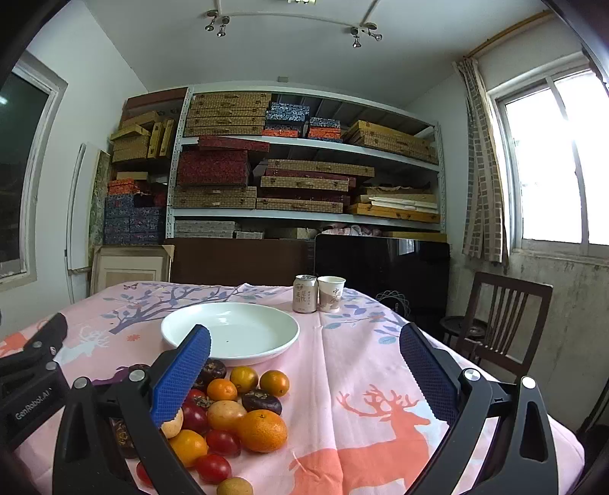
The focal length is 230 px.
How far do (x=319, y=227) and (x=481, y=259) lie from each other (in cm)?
112.8

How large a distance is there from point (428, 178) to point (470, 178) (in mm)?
436

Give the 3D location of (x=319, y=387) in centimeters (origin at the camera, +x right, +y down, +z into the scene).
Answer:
(1.8, 17.0, 27.8)

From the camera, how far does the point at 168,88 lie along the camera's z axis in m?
1.53

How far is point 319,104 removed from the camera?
1509 mm

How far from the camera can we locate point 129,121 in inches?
44.72

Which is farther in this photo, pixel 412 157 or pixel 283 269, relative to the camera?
pixel 412 157

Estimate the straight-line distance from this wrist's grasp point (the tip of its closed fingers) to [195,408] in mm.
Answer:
167

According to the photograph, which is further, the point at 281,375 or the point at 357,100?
the point at 357,100

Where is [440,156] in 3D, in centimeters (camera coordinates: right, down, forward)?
(108.9, -83.2, 153.6)

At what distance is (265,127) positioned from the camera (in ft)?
4.29

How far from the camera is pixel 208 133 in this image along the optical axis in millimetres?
1228

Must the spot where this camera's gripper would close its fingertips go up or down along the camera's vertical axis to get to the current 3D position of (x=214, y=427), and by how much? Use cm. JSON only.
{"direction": "down", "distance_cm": 13.1}

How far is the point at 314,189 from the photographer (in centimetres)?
137.6

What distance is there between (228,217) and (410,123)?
1.65 m

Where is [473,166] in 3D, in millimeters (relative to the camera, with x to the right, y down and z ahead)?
(1130, -632, 1195)

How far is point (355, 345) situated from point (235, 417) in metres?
0.26

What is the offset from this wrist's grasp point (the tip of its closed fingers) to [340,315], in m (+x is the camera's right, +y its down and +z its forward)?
(0.084, 0.100, 0.437)

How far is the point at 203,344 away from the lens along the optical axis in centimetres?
10.0

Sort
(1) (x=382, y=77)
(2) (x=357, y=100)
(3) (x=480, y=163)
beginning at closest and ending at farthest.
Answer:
(3) (x=480, y=163) < (2) (x=357, y=100) < (1) (x=382, y=77)

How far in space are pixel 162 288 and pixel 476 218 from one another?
1.70 meters

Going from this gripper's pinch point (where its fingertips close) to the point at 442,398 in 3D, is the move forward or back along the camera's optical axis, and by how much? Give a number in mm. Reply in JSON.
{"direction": "back", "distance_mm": 67}

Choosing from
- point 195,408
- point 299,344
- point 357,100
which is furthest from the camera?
point 357,100

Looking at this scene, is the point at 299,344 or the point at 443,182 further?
the point at 443,182

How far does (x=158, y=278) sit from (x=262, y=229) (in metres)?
0.73

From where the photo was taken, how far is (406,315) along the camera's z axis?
1.39 m

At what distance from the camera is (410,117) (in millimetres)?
1484
